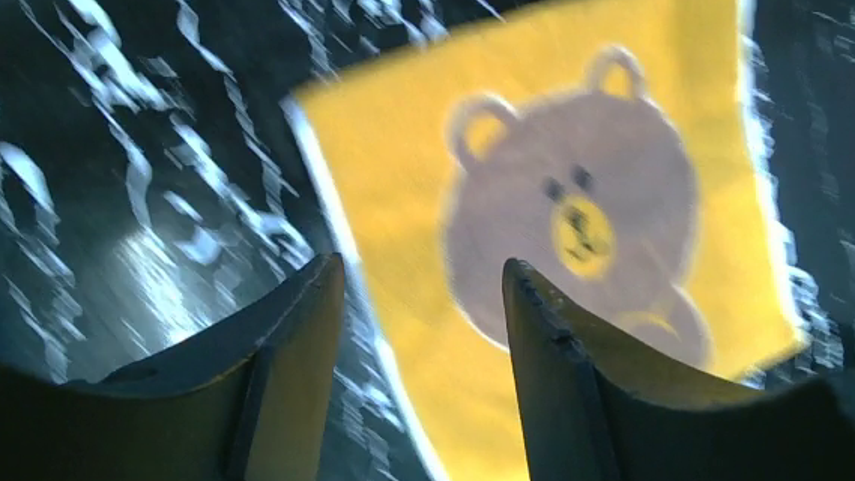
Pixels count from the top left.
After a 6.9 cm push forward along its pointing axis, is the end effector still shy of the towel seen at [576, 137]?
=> yes
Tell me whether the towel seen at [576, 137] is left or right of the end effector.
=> right
